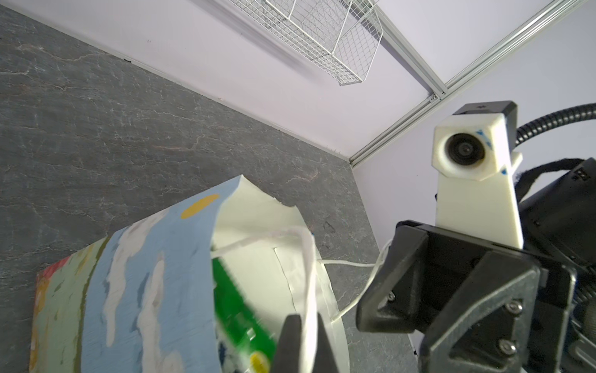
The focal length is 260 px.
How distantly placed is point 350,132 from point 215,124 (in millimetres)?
499

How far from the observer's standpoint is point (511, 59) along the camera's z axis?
0.743 m

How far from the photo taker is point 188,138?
55.0 cm

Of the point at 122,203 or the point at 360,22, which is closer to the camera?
the point at 122,203

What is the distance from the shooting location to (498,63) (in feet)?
2.500

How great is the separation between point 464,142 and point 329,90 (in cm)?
65.7

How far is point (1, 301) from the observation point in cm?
28.0

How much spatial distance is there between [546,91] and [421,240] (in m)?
0.809

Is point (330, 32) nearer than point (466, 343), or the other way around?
point (466, 343)

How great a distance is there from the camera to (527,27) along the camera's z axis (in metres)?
0.700

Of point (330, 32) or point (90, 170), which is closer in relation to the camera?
point (90, 170)

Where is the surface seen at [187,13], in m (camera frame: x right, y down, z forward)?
(-0.227, -0.334, 0.527)

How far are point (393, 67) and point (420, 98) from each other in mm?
196

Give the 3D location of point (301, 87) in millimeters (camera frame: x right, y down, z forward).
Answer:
(12, -263, 734)

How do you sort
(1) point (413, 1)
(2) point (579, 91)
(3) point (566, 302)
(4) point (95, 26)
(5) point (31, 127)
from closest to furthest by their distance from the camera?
(3) point (566, 302), (5) point (31, 127), (4) point (95, 26), (1) point (413, 1), (2) point (579, 91)

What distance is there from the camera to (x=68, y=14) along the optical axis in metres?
0.488

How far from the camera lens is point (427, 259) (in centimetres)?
17.4

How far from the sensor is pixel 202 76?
0.644 meters

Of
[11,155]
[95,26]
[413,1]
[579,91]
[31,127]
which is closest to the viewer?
[11,155]

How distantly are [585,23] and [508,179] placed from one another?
871 millimetres

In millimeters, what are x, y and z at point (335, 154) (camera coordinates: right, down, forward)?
(143, -114, 978)

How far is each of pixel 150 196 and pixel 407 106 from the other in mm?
819

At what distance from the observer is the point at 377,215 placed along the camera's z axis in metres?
0.933
